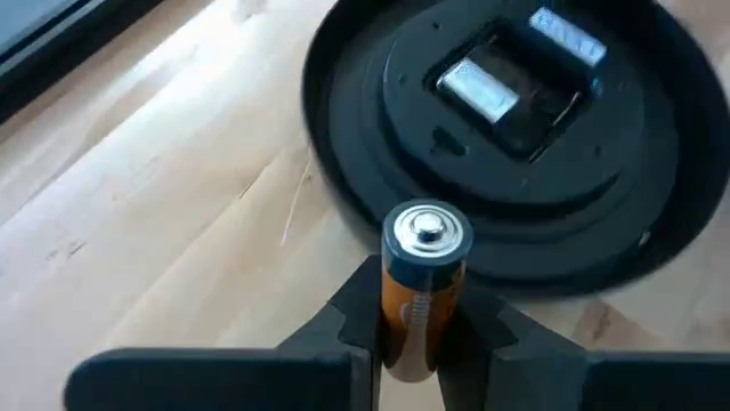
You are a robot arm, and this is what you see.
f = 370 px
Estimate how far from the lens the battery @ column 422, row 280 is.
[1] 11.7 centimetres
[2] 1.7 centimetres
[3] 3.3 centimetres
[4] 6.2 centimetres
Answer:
[4] 6.2 centimetres
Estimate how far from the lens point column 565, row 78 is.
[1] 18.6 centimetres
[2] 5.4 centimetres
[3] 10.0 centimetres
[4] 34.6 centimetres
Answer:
[1] 18.6 centimetres
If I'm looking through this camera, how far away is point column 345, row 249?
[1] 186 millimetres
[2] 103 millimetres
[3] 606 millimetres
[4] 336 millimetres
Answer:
[1] 186 millimetres
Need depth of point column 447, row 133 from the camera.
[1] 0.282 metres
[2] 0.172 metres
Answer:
[2] 0.172 metres
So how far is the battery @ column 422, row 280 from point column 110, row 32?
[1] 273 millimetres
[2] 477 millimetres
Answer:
[1] 273 millimetres
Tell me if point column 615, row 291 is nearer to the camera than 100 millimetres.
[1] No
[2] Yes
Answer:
[1] No
